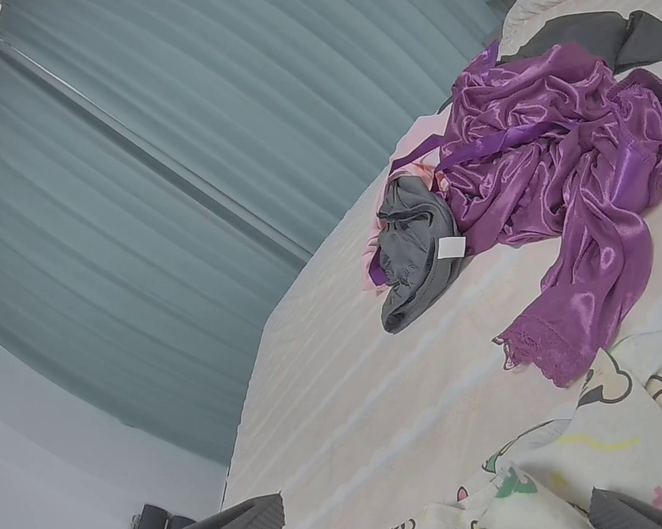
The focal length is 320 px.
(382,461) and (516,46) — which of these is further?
(516,46)

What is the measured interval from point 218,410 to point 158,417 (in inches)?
16.35

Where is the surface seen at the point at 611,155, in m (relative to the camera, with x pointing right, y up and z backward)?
(0.178, 0.085, -0.163)

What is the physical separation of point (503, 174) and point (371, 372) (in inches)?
9.57

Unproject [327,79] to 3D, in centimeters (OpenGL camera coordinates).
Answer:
(-5.1, 82.9, -143.0)

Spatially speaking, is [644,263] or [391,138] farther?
[391,138]

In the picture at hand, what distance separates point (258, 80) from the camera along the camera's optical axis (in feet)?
4.683

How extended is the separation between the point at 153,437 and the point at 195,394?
48.3 centimetres

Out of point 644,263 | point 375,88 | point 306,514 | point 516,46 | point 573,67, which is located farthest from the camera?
point 375,88

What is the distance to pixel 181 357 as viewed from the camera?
1.832 meters

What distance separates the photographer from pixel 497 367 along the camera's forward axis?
189 millimetres

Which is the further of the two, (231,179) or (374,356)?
(231,179)

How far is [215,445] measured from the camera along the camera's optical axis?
2.017 m

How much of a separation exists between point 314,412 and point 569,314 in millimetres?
363

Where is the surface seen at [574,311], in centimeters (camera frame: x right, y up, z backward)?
(12.5, -2.0, -13.5)

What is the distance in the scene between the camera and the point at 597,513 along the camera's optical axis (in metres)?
0.054

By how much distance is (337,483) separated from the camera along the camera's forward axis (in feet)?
0.875

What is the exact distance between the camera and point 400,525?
6.56 inches

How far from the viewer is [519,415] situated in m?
0.151

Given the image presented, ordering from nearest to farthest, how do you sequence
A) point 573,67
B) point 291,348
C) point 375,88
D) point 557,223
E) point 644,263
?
point 644,263, point 557,223, point 573,67, point 291,348, point 375,88

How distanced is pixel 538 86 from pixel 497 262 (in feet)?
0.587

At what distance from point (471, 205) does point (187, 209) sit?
156.0 cm

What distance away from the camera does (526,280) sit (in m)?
0.219
